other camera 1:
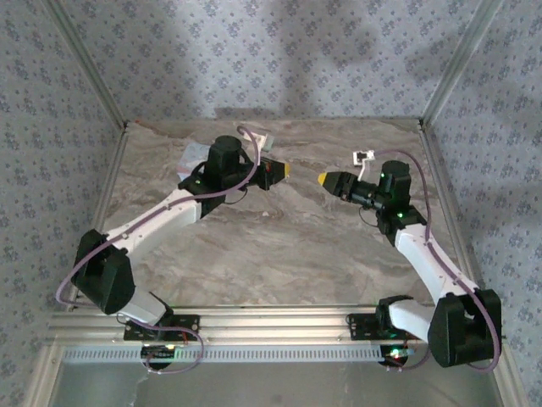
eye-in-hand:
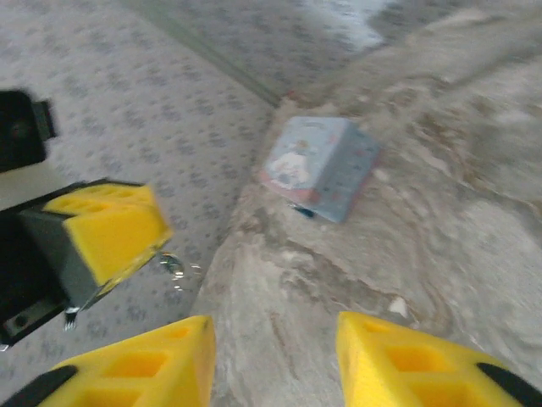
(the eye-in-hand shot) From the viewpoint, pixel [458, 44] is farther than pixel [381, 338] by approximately 35.3 centimeters.
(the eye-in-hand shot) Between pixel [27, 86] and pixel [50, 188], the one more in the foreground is pixel [50, 188].
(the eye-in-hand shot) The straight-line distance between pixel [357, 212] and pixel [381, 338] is 38.6 centimeters.
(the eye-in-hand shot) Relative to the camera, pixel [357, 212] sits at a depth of 44.8 centimeters.
